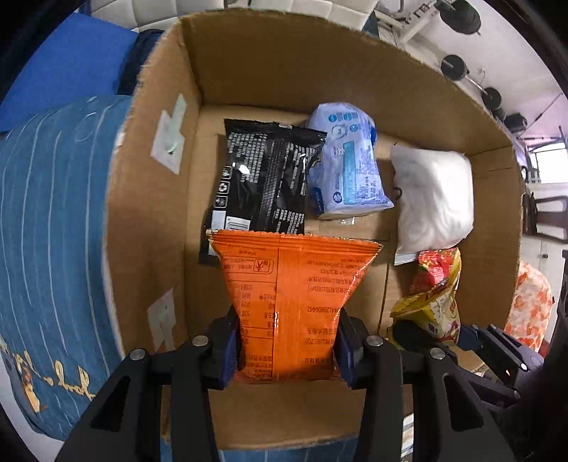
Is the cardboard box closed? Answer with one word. No
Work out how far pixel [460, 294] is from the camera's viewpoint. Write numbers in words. Eight inches
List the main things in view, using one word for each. box, packets, gripper, fabric, weights
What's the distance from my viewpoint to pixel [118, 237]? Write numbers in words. Three inches
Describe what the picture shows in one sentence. Black gripper fingers hold an orange packet over an open cardboard box that has several other packets inside.
